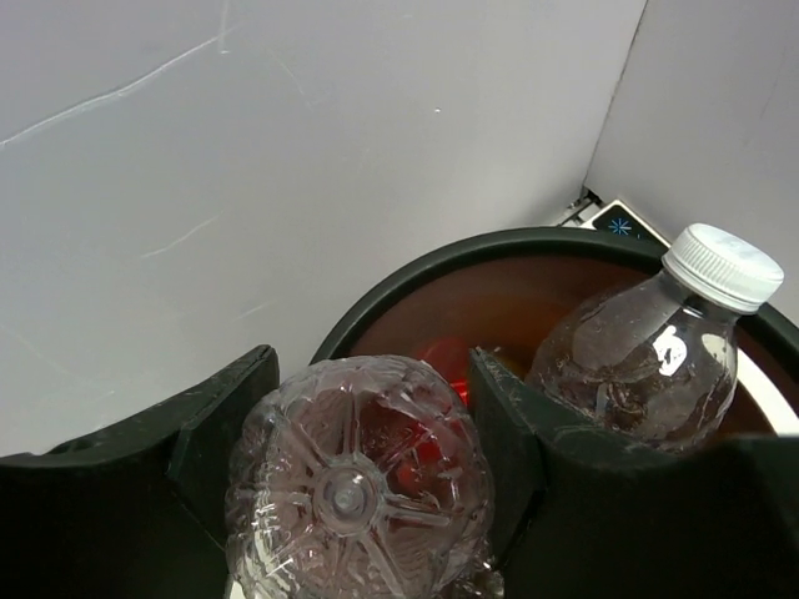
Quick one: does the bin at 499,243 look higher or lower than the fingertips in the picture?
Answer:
Higher.
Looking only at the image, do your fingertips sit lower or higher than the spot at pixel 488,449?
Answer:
Higher.
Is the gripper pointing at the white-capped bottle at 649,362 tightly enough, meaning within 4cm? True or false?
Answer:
False.
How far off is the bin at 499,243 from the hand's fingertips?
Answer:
8.3cm.
